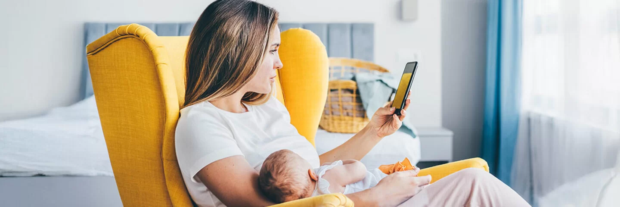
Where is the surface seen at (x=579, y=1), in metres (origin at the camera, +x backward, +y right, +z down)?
(-2.14, 1.22, -0.46)

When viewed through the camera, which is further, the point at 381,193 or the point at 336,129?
the point at 336,129

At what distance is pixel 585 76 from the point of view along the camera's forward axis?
6.89 ft

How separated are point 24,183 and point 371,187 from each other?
177 centimetres

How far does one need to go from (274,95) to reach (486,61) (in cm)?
246

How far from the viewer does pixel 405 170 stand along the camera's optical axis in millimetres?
1166

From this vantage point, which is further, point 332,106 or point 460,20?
point 460,20

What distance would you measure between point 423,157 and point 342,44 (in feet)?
3.21

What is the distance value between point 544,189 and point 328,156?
1.61 m

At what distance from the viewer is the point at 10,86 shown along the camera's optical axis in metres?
3.44

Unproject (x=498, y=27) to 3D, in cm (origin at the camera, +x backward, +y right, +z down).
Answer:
(-314, 125, -51)

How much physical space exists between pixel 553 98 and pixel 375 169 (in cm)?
168

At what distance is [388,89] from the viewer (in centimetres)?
257

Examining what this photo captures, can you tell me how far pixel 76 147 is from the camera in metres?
2.17

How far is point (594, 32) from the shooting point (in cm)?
202

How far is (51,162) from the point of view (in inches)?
85.0

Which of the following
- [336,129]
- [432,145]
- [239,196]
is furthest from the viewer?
[432,145]

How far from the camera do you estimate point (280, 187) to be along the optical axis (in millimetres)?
985

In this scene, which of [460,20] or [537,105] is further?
[460,20]

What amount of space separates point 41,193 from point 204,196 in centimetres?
138

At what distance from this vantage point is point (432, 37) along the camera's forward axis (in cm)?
341

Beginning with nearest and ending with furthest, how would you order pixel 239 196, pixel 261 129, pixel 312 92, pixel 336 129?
pixel 239 196
pixel 261 129
pixel 312 92
pixel 336 129

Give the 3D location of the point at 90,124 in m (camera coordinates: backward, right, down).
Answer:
(-2.51, -1.17, 0.11)
